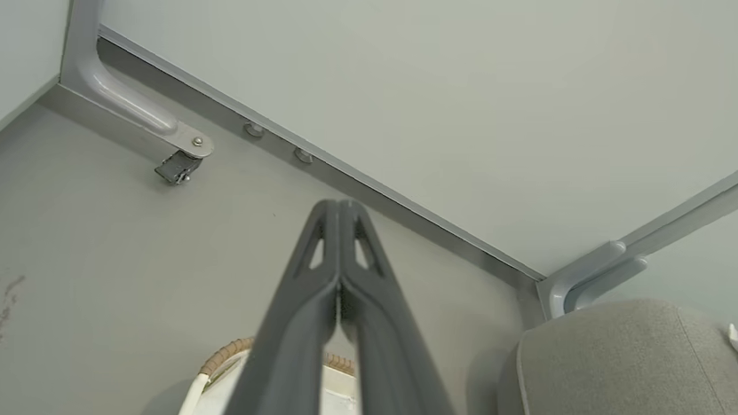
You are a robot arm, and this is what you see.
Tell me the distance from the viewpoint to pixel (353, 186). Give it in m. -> 0.848
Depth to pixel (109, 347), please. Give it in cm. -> 44.5
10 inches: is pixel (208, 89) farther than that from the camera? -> Yes.
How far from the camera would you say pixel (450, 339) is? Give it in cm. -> 76.6
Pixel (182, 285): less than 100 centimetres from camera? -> Yes.
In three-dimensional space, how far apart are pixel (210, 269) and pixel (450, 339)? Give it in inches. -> 17.0
